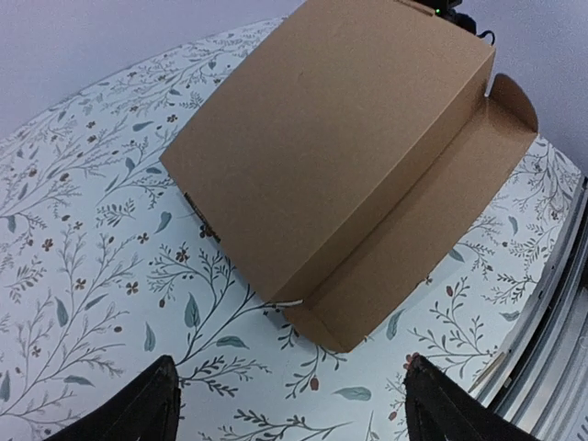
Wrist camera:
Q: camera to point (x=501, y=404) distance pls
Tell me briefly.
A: Depth: 0.215 m.
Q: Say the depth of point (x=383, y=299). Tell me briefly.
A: Estimated at 0.231 m.
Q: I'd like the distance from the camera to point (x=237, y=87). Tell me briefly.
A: Roughly 0.260 m from the viewpoint.
